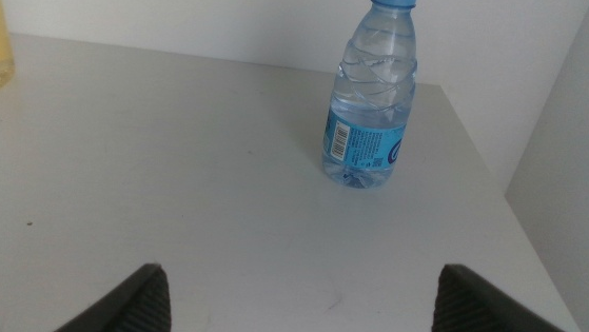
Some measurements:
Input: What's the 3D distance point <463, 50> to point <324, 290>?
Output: 41.1 cm
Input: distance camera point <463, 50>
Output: 60.3 cm
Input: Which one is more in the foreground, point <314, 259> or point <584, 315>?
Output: point <314, 259>
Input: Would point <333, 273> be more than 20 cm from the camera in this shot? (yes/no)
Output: yes
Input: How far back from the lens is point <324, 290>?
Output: 31.7 cm
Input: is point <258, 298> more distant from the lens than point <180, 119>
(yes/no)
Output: no
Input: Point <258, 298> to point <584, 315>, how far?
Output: 42.2 cm
